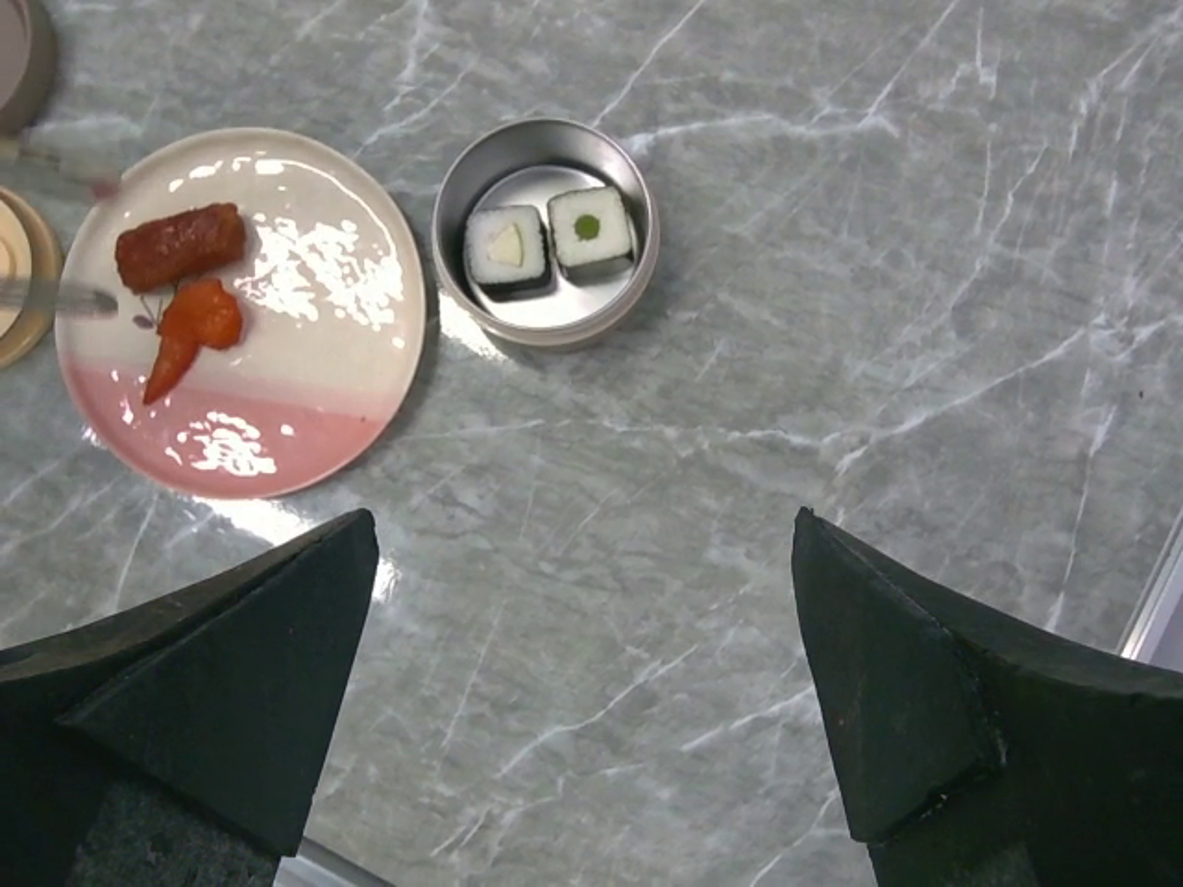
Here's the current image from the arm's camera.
Q: I'm curious how wide the plate is. Give it in cm. A rough figure will do.
A: 18 centimetres
Q: How distant is the worktop at pixel (832, 333) from the plate at pixel (317, 388) (cm)? A rough figure will do.
A: 29 centimetres
Q: Estimate the camera's range to the plate. Give it in cm. A rough figure will do.
A: 40 centimetres
Q: How far from the camera would you say the worktop is (cm)? A rough figure will do.
A: 41 centimetres
Q: depth of the sausage
Give it in cm. A rough figure will do.
A: 39 centimetres
